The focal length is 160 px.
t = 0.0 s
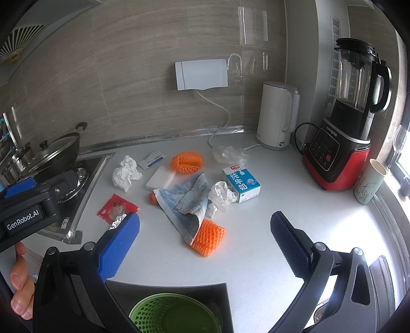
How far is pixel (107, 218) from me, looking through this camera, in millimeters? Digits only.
368
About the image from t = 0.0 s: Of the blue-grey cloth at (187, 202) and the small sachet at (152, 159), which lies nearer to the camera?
blue-grey cloth
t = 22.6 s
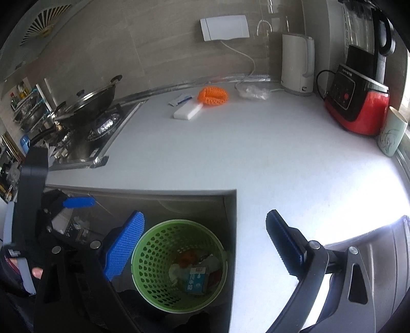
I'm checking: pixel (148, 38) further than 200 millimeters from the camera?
yes
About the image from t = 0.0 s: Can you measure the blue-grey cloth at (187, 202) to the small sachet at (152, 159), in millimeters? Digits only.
247
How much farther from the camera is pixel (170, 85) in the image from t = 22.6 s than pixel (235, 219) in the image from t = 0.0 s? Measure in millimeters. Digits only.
337
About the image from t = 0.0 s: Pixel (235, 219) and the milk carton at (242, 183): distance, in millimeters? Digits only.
93
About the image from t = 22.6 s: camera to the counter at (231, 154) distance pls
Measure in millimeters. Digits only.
344
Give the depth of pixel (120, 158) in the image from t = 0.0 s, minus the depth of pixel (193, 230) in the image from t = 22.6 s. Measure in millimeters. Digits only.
152
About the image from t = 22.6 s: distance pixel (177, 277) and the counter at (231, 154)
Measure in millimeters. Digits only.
484
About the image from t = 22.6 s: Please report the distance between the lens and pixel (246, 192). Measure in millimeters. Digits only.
273
